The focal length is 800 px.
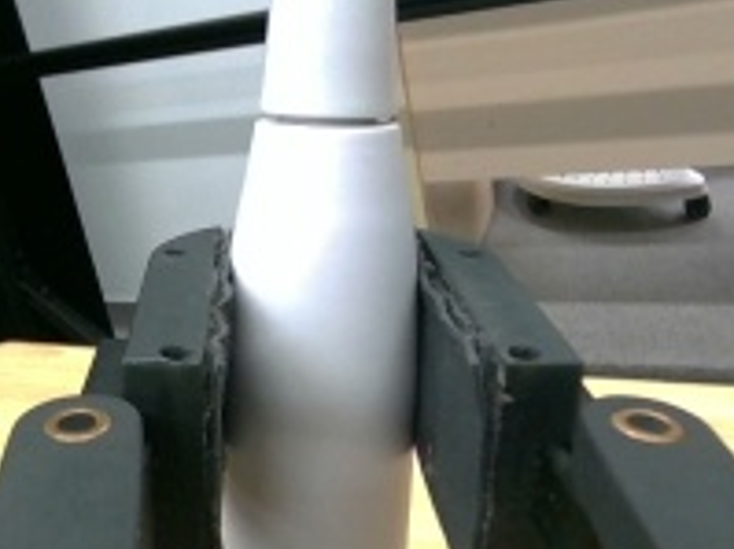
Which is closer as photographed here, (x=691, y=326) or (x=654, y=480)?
(x=654, y=480)

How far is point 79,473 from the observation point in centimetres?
6.2

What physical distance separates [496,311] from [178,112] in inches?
57.59

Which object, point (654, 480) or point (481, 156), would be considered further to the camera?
point (481, 156)

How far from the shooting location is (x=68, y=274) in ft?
4.966

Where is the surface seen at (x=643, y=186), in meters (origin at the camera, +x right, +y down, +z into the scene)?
(0.568, -0.187, 1.770)

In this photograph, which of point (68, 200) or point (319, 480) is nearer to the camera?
point (319, 480)

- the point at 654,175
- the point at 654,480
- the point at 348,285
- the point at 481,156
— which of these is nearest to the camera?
the point at 654,480

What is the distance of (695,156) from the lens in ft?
4.205

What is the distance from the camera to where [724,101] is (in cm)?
123.2

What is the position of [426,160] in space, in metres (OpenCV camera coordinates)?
(0.096, -0.197, 1.402)

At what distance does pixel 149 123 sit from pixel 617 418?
1.516m

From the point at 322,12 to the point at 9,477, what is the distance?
2.28 inches

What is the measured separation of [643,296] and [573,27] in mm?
585

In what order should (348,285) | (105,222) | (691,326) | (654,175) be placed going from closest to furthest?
(348,285)
(691,326)
(105,222)
(654,175)

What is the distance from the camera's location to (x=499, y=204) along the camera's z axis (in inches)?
80.87

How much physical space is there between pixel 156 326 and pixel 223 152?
1.440 m

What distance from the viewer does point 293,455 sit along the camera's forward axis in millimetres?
95

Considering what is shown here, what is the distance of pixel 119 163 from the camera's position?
1.553 metres

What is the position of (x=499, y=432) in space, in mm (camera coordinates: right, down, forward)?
(12, 15, 78)

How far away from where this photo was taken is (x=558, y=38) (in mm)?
1235

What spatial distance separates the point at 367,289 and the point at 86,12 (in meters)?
1.540

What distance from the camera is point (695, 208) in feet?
6.115
